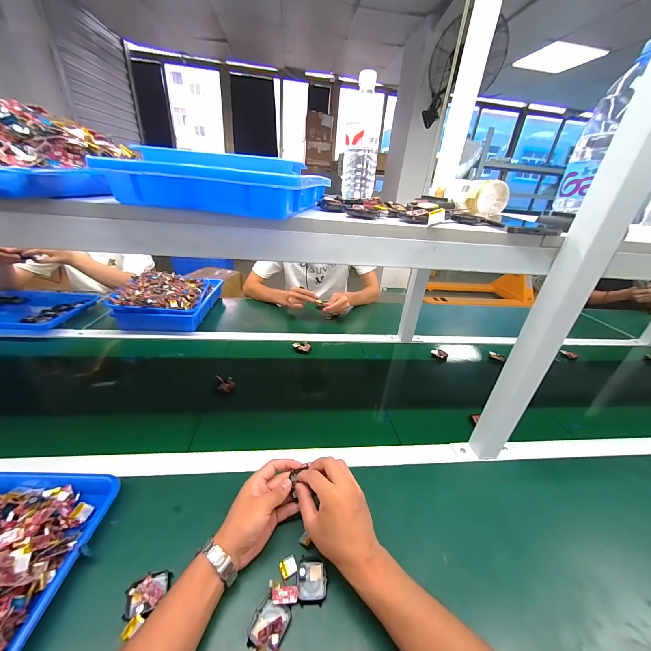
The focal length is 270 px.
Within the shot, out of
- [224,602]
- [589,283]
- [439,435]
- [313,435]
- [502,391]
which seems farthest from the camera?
[439,435]

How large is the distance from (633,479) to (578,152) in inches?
21.73

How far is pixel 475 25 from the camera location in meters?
0.566

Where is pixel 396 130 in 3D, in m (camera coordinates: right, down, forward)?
(0.616, -1.690, 2.372)

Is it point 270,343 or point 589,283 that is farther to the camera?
point 270,343

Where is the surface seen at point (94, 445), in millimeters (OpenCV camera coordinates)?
(-1312, 679, 1558)

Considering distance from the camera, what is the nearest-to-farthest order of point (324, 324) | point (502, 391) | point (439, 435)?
point (502, 391)
point (439, 435)
point (324, 324)

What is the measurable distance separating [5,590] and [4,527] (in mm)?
66

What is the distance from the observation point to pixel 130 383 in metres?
1.172

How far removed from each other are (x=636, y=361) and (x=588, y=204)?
1.003m

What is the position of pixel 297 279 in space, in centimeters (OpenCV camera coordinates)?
(-11.9, -19.7, 117.2)

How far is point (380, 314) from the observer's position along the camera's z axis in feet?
3.865

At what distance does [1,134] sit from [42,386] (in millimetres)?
1682

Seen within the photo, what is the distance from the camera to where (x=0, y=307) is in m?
0.836

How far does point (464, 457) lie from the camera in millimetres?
527

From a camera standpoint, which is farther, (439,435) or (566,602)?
(439,435)

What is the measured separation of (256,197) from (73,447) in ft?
6.446

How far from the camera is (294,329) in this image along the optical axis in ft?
3.366

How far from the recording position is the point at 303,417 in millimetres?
612

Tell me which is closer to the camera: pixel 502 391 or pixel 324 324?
pixel 502 391

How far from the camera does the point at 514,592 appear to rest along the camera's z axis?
355 millimetres

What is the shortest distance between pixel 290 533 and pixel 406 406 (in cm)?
64.0

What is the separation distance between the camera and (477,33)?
56.8 centimetres
